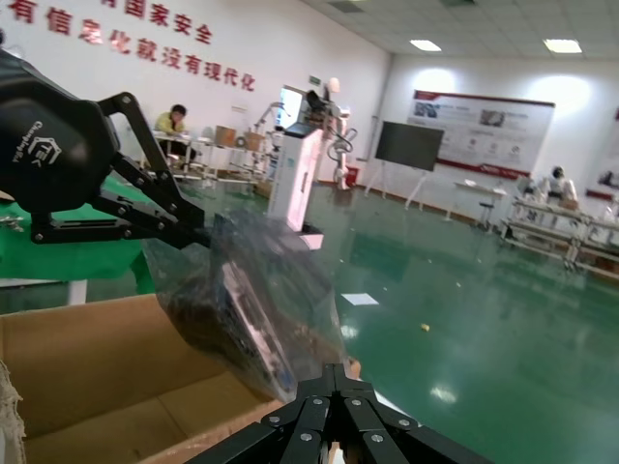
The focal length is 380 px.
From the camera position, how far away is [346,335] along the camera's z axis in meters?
2.35

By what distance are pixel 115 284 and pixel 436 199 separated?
6.34m

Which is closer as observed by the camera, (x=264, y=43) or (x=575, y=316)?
(x=575, y=316)

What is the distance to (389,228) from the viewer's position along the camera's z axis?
5539mm

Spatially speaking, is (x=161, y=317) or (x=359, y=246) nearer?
(x=161, y=317)

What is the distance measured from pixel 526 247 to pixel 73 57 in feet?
23.70

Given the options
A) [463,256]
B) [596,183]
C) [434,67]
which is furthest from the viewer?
[434,67]

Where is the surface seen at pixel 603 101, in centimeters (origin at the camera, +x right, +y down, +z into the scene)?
(456.4, -207.7, 586.5)

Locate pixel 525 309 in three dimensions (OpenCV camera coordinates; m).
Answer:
(1.962, 0.691, 3.445)

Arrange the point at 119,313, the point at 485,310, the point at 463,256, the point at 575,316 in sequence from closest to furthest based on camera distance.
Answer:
the point at 119,313, the point at 485,310, the point at 575,316, the point at 463,256

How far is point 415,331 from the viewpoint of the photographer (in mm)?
2591

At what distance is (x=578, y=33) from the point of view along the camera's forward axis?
5.49 meters

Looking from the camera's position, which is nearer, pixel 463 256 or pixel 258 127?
pixel 463 256

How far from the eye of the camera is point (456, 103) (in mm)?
7308

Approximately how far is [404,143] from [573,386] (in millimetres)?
5928

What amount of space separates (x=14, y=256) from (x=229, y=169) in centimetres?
539.0

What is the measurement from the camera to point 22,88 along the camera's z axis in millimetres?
208

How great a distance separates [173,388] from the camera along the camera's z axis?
0.56m

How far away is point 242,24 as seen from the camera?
6304 mm

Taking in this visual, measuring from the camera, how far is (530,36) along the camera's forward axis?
5.93m

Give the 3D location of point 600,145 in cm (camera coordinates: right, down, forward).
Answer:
(450.3, -139.0, 584.4)

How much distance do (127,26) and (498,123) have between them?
6.27m

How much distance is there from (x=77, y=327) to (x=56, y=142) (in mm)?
296
